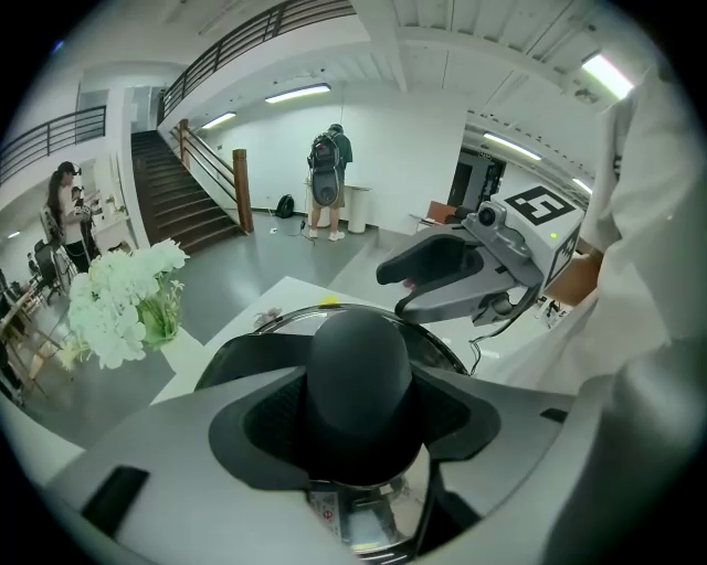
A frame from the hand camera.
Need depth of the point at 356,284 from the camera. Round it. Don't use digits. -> seven feet
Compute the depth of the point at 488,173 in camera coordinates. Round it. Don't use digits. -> thirteen feet
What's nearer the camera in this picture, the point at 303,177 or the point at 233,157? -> the point at 233,157
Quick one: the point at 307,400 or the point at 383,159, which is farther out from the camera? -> the point at 383,159
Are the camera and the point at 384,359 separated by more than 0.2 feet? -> yes
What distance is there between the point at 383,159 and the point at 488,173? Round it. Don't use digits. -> fourteen feet
